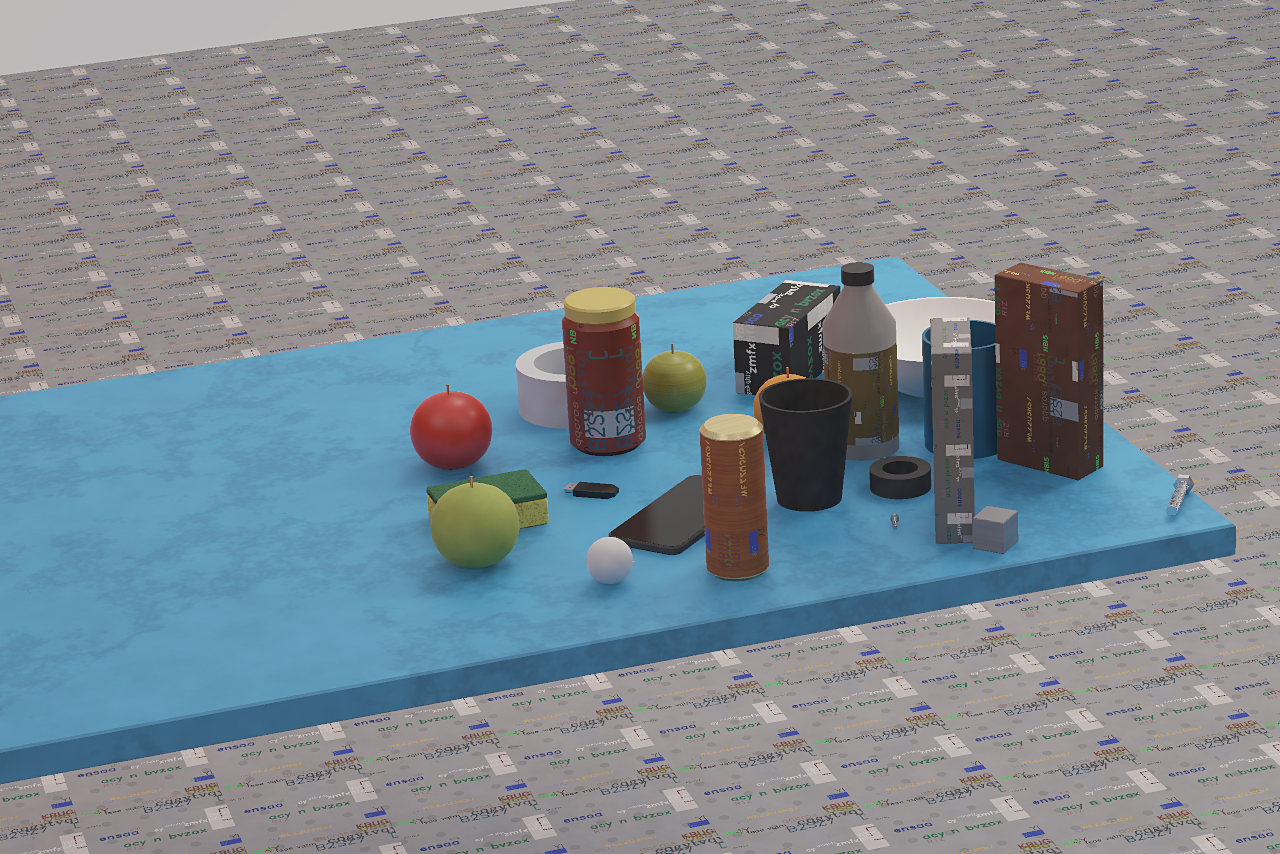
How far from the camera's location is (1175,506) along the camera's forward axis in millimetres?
2872

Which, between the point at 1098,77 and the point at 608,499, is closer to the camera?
the point at 608,499

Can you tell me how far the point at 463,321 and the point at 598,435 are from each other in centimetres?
249.0

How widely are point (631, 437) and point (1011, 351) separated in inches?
14.31

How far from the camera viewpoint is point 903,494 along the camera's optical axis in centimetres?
294.6

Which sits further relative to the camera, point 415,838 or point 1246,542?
point 1246,542

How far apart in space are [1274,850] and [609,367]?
115.4cm

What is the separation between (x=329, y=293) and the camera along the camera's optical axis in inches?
224.61

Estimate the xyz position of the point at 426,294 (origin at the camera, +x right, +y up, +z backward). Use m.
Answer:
(-0.364, 0.226, -5.673)

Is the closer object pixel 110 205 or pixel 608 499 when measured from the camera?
pixel 608 499

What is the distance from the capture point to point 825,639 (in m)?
4.32

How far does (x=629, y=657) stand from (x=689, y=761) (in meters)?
1.32

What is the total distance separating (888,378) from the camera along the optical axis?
9.895ft

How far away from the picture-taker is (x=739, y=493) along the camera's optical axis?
9.088 feet

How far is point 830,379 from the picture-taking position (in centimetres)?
302.3

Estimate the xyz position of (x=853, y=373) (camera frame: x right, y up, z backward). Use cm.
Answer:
(19.3, 4.8, -300.5)

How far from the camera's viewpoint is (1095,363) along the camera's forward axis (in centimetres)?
294.5
